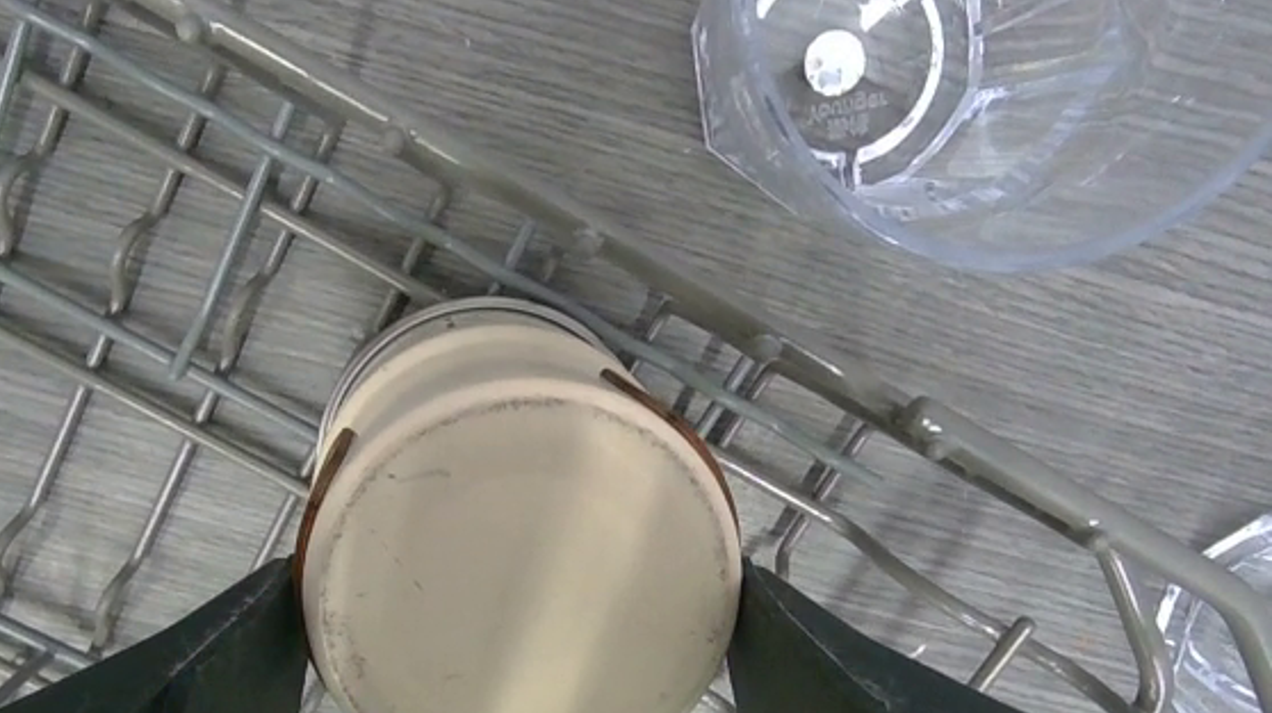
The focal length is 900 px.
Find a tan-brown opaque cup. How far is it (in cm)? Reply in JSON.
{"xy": [520, 538], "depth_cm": 12.5}
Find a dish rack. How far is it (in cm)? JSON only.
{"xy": [58, 363], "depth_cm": 21.7}
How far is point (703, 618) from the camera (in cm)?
13.0
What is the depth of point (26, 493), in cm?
23.0
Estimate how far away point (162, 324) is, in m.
0.218
